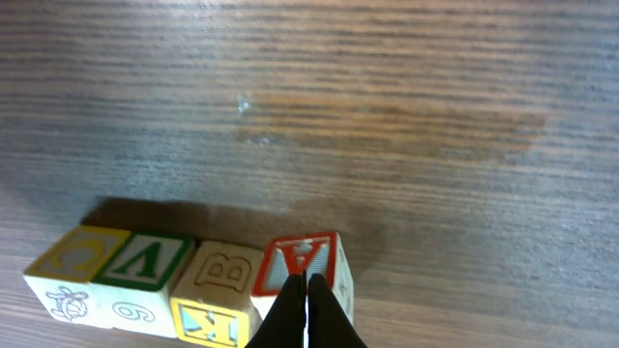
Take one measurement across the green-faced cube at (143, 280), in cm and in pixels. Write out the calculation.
Physical size ≈ 3.1 cm
Edge pixels: (98, 272), (173, 286)
Size in pixels = √((173 - 98)² + (286 - 272)²) = 76 px
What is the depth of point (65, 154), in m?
0.12
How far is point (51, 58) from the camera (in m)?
0.10
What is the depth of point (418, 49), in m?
0.09
